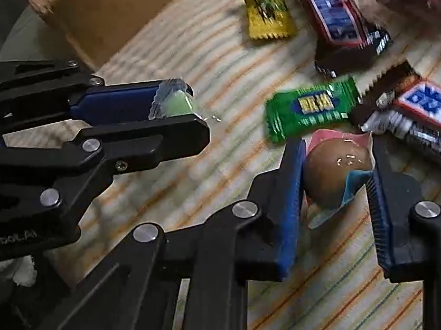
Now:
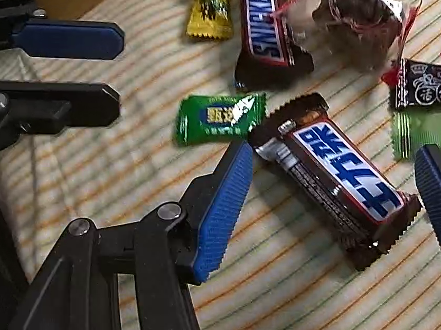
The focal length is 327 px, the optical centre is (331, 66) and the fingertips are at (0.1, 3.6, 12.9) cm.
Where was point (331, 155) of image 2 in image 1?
out of view
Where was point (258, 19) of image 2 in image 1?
[327, 7]
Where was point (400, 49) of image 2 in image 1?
out of view
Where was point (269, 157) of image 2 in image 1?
[380, 129]
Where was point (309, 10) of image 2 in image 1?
out of view
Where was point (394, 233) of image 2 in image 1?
out of view
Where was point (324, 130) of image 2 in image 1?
[426, 91]
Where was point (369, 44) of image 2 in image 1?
[437, 9]
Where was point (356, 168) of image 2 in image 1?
out of view
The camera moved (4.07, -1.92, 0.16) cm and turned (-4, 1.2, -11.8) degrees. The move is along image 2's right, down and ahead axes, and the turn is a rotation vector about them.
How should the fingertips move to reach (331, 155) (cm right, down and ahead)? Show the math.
In image 1: out of view, so can't triangulate
Estimated depth: about 13.4 cm
Right of the camera: about 0.0 cm
Down from the camera: about 3.8 cm
From the fingertips = (right, down, depth) - fingertips = (0.0, 3.8, 13.4) - (0.1, 3.6, 12.9) = (-0.1, 0.2, 0.5) cm
If I closed now, would that point be between the fingertips? yes
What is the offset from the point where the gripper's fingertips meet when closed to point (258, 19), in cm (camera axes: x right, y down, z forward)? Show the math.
In image 1: (327, 7)
Lens distortion: small
With the camera's turn undone = (327, 7) rotated by (4, -1.2, 11.8) degrees = (335, -17)
Parallax in x = 335 - 258 = 77 px
Pixels from centre = 335 - 331 = 4 px
Depth = (focal length * move right - pixels from centre * move ahead) / parallax = (327 * 4.07 - 4 * 0.16) / 77 = (1330.89 - 0.64) / 77 = 1330.25 / 77 = 17.3 cm
Right of the camera = (x - centre x) * depth / focal length = (258 - 331) * 17.3 / 327 = -3.9 cm
Down from the camera = (y - centre y) * depth / focal length = (19 - 66) * 17.3 / 327 = -2.5 cm
From the fingertips = (right, down, depth) - fingertips = (-3.9, -2.5, 17.3) - (0.1, 3.6, 12.9) = (-4.0, -6.1, 4.4) cm
If I closed now, would that point be between the fingertips? no
